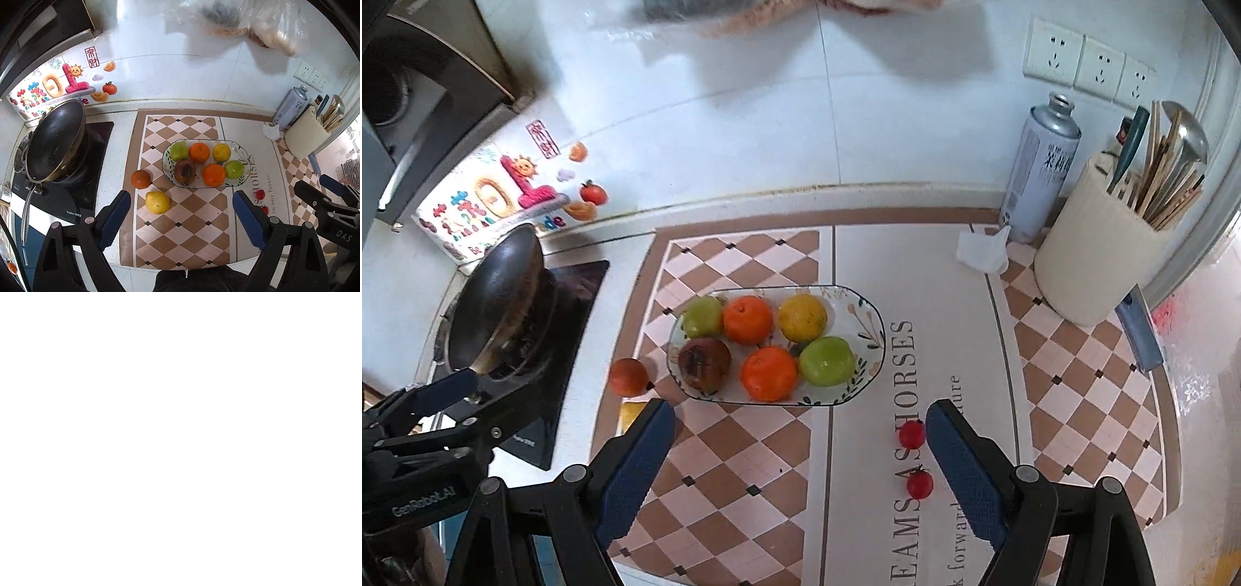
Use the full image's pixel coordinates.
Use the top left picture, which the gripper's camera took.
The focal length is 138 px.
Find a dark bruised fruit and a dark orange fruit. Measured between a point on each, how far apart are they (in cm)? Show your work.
Dark bruised fruit: at (184, 170), depth ≈ 34.1 cm
Dark orange fruit: at (140, 179), depth ≈ 34.1 cm
Offset across the image ≈ 11.5 cm
Depth offset = 34.1 − 34.1 = 0.0 cm
Straight-line distance = √(offset across the image² + depth offset²) = √(11.5² + 0.0²) = 11.5 cm
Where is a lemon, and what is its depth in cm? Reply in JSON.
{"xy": [157, 202], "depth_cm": 30.8}
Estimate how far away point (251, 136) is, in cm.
48.7
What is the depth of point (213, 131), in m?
0.488
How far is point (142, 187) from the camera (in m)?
0.350
